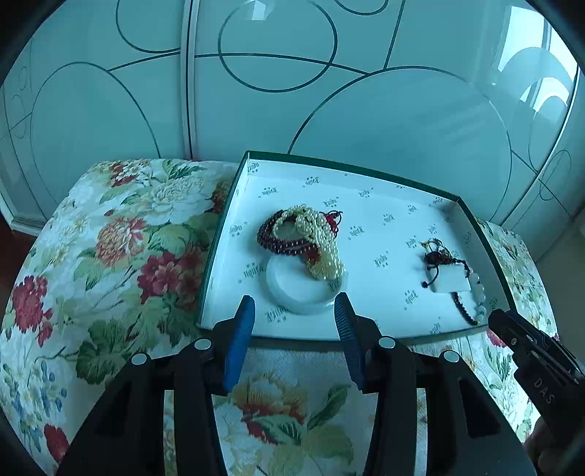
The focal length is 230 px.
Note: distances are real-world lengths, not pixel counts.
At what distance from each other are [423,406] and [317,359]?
0.351ft

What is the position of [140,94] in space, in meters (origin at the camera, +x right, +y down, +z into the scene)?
(-0.240, -0.234, 0.226)

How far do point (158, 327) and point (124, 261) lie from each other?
0.08 metres

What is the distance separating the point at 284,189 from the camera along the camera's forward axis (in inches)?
10.42

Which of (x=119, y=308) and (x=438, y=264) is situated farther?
(x=438, y=264)

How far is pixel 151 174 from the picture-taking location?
0.26 meters

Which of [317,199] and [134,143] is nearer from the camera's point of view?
[317,199]

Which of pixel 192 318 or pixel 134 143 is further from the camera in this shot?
pixel 134 143

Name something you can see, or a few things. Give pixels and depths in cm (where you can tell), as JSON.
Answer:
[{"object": "pearl strand", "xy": [322, 238]}, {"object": "shallow green-rimmed box", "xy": [223, 227], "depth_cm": 18.1}, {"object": "floral cloth", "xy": [121, 249], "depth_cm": 17.6}, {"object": "white jade bangle", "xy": [293, 289]}, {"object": "pale green bead bracelet", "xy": [479, 293]}]

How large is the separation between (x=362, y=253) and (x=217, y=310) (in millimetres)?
148

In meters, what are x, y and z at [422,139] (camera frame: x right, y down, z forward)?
(0.200, -0.166, 0.284)

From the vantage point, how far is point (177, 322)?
0.486 feet

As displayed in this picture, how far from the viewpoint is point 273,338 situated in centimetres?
12.3

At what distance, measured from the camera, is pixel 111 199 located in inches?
8.48

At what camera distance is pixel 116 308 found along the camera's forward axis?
0.14 m

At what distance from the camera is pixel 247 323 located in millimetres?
101

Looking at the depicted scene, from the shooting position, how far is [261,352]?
14.7 cm

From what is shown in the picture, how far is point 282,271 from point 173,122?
0.29m
